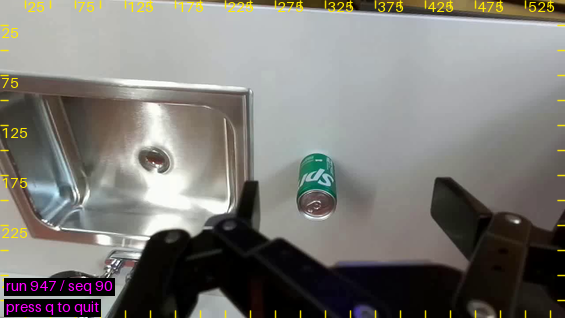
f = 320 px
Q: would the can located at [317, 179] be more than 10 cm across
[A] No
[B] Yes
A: A
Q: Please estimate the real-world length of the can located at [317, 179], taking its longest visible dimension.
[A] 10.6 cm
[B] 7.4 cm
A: A
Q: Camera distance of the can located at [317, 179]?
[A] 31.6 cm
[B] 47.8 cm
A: B
